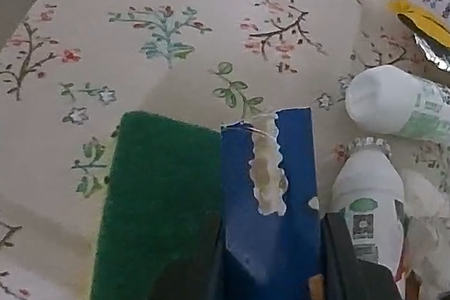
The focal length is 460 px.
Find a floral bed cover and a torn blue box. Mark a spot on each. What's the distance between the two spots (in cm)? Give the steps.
Floral bed cover: at (214, 5), depth ≈ 27.6 cm
Torn blue box: at (267, 154), depth ≈ 12.3 cm
Gap across the image ≈ 8.4 cm
Depth gap = 27.6 - 12.3 = 15.3 cm
Straight-line distance = sqrt(gap across the image^2 + depth gap^2) = sqrt(8.4^2 + 15.3^2) = 17.5 cm
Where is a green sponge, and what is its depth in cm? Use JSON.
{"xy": [164, 178], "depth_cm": 17.9}
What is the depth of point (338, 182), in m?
0.236
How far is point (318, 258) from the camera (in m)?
0.109
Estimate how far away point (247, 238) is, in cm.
11.3
